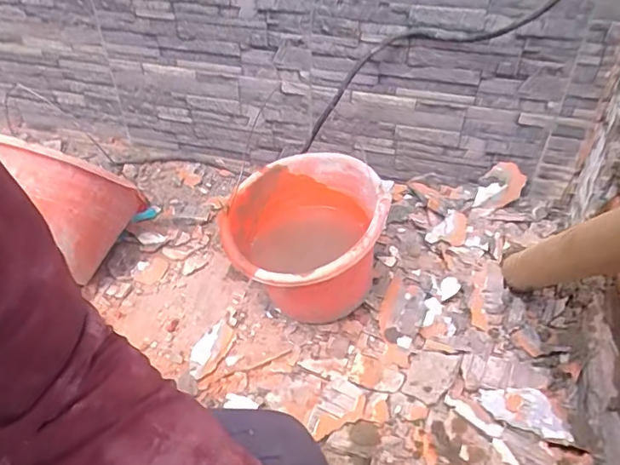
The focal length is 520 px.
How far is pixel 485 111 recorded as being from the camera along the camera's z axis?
32.85 inches

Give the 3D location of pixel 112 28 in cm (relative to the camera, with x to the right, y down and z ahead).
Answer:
(-35.4, -36.7, 93.8)

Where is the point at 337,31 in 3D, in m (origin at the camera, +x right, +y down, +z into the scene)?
(0.043, -0.313, 0.815)

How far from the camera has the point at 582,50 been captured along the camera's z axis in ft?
2.418

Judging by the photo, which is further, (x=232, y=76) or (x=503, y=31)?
(x=232, y=76)

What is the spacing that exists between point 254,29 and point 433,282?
1.641 ft

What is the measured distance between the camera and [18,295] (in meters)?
0.259

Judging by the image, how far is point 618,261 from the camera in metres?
0.476

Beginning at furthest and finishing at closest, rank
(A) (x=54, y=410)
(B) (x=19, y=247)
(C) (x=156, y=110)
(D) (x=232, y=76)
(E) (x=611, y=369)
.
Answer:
(C) (x=156, y=110), (D) (x=232, y=76), (E) (x=611, y=369), (A) (x=54, y=410), (B) (x=19, y=247)

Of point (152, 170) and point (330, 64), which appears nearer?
point (330, 64)

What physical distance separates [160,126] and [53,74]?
234 millimetres

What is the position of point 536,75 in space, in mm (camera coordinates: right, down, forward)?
(332, -231, 767)

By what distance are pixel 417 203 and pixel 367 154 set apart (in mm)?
130

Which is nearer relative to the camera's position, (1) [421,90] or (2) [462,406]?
(2) [462,406]

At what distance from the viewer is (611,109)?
74.8 centimetres

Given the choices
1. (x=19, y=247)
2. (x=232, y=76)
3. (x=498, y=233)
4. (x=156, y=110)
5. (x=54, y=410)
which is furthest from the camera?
(x=156, y=110)

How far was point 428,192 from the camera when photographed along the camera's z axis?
939 mm

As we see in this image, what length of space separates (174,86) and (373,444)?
0.718m

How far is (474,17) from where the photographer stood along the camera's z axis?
74.7cm

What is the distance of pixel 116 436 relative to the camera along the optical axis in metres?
0.309

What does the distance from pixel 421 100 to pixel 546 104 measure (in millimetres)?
189

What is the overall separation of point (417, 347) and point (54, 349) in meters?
0.540

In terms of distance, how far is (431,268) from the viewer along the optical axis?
82.6cm
